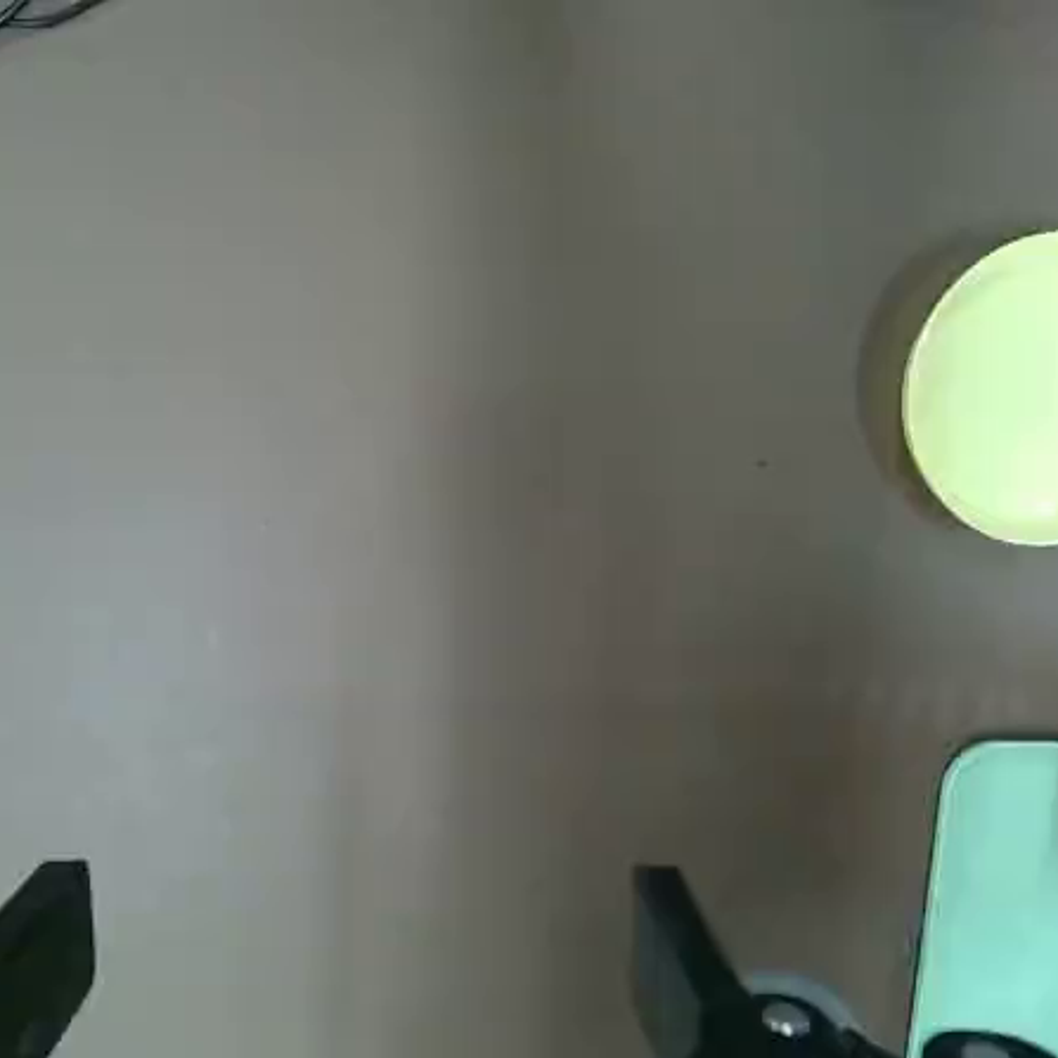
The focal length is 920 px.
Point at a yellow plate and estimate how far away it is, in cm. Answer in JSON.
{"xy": [1035, 401], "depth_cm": 56.2}
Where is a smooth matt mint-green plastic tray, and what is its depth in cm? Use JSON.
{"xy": [1044, 822], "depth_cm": 60.4}
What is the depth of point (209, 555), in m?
0.548
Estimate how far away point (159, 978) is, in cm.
58.3
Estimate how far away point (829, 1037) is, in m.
0.093
